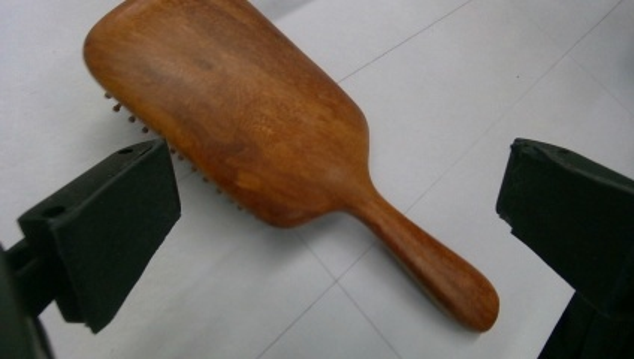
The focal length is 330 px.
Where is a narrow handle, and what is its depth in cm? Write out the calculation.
Location: (456, 286)
Opposite edges: (414, 275), (441, 244)
Apparent span = sqrt((441 - 414)^2 + (275 - 244)^2) = 41 px
True span ≈ 2.2 cm
Distance from the camera = focal length * true span / apparent span = 330 * 2.2 / 41 = 17.7 cm
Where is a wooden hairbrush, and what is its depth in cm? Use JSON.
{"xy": [192, 59], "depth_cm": 13.7}
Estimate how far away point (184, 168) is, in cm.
17.3
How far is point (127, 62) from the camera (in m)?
0.130
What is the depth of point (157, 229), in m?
0.079
